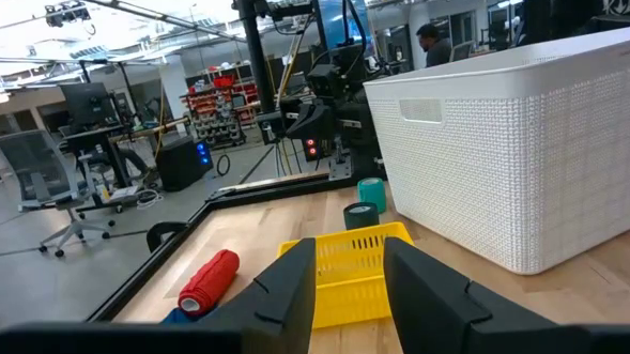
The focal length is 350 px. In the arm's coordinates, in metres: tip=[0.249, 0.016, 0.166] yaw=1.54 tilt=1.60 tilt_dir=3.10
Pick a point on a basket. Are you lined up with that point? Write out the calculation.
Basket: at (351, 302)
Going straight down, the gripper lands: below the image
Error right in the image ≈ -0.014 m
Error up in the image ≈ 0.187 m
Image right, in the arm's axes = (cos(yaw), sin(yaw)) = (cos(1.54), sin(1.54)) = (0.031, 1.000)
Image up, in the arm's axes = (-sin(yaw), cos(yaw)) = (-1.000, 0.031)
Move = error right × image right + error up × image up = -0.014 × (0.031, 1.000) + 0.187 × (-1.000, 0.031) = (-0.187, -0.008) m
Target = tip + move = (0.249, 0.016) + (-0.187, -0.008) = (0.062, 0.008) m
Length of the move = √((-0.187)² + (-0.008)²) = 0.187 m
Lined up (within 0.02 m)? 0.187 ≥ 0.02, so no
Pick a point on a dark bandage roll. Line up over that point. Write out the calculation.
Dark bandage roll: at (360, 213)
Going straight down, the gripper lands: below the image
Error right in the image ≈ 0.017 m
Error up in the image ≈ 0.349 m
Image right, in the arm's axes = (cos(yaw), sin(yaw)) = (cos(1.54), sin(1.54)) = (0.031, 1.000)
Image up, in the arm's axes = (-sin(yaw), cos(yaw)) = (-1.000, 0.031)
Move = error right × image right + error up × image up = 0.017 × (0.031, 1.000) + 0.349 × (-1.000, 0.031) = (-0.348, 0.028) m
Target = tip + move = (0.249, 0.016) + (-0.348, 0.028) = (-0.099, 0.044) m
Length of the move = √((-0.348)² + 0.028²) = 0.349 m
Lined up to begin with (within 0.02 m)? 0.349 ≥ 0.02, so no
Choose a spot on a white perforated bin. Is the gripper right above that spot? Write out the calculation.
White perforated bin: at (517, 128)
Going straight down, the gripper lands: below the image
Error right in the image ≈ 0.156 m
Error up in the image ≈ 0.197 m
Image right, in the arm's axes = (cos(yaw), sin(yaw)) = (cos(1.54), sin(1.54)) = (0.031, 1.000)
Image up, in the arm's axes = (-sin(yaw), cos(yaw)) = (-1.000, 0.031)
Move = error right × image right + error up × image up = 0.156 × (0.031, 1.000) + 0.197 × (-1.000, 0.031) = (-0.192, 0.162) m
Target = tip + move = (0.249, 0.016) + (-0.192, 0.162) = (0.057, 0.178) m
Length of the move = √((-0.192)² + 0.162²) = 0.251 m
Lined up (within 0.02 m)? 0.251 ≥ 0.02, so no
